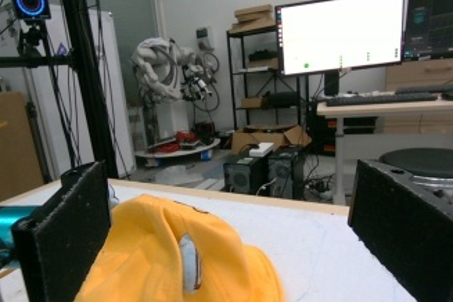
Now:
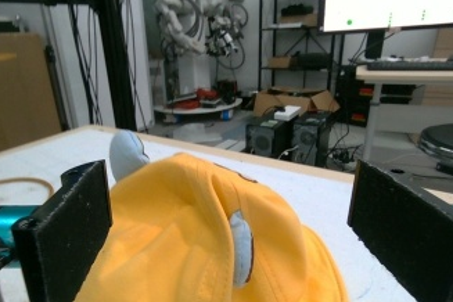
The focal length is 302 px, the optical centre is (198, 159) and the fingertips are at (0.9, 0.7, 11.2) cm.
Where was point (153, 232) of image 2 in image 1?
[123, 257]
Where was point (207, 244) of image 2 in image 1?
[163, 261]
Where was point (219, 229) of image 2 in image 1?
[171, 248]
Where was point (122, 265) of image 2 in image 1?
[100, 283]
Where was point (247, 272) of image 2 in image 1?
[194, 279]
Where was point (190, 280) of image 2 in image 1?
[151, 288]
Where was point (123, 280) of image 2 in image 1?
[101, 294]
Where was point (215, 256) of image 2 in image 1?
[169, 269]
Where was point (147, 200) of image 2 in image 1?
[118, 233]
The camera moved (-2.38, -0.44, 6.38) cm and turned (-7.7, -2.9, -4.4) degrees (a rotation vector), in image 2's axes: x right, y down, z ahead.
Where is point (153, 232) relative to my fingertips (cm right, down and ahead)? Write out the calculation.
In image 1: (123, 257)
Lens distortion: small
Corrected for the turn = (123, 257) rotated by (7.7, 2.9, 4.4) degrees = (136, 208)
Shift in y = 208 − 232 = -24 px
Pixels from centre = 208 − 159 = 49 px
Depth = (focal length × move down − pixels from centre × move ahead) ÷ shift = (302 × (-0.44) − 49 × 6.38) ÷ (-24) = (-132.88 − 312.62) ÷ (-24) = -445.5 ÷ (-24) = 18.6 cm
Right of the camera = (x − centre x) × depth ÷ focal length = (153 − 198) × 18.6 ÷ 302 = -2.8 cm
Down from the camera = (y − centre y) × depth ÷ focal length = (232 − 159) × 18.6 ÷ 302 = 4.5 cm
Offset = (right, down, depth) − fingertips = (-2.8, 4.5, 18.6) − (0.9, 0.7, 11.2) = (-3.7, 3.8, 7.4) cm
Would closing now pinch that exact spot? no
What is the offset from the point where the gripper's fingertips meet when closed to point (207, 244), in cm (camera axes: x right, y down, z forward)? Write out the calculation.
In image 1: (163, 261)
Lens distortion: small
Corrected for the turn = (163, 261) rotated by (7.7, 2.9, 4.4) degrees = (173, 215)
Shift in x = 173 − 207 = -34 px
Pixels from centre = 173 − 198 = -25 px
Depth = (focal length × move right − pixels from centre × move ahead) ÷ shift = (302 × (-2.38) − (-25) × 6.38) ÷ (-34) = (-718.76 − (-159.5)) ÷ (-34) = -559.26 ÷ (-34) = 16.4 cm
Right of the camera = (x − centre x) × depth ÷ focal length = (207 − 198) × 16.4 ÷ 302 = 0.5 cm
Down from the camera = (y − centre y) × depth ÷ focal length = (244 − 159) × 16.4 ÷ 302 = 4.6 cm
Offset = (right, down, depth) − fingertips = (0.5, 4.6, 16.4) − (0.9, 0.7, 11.2) = (-0.4, 3.9, 5.2) cm
Would closing now pinch that exact spot? no
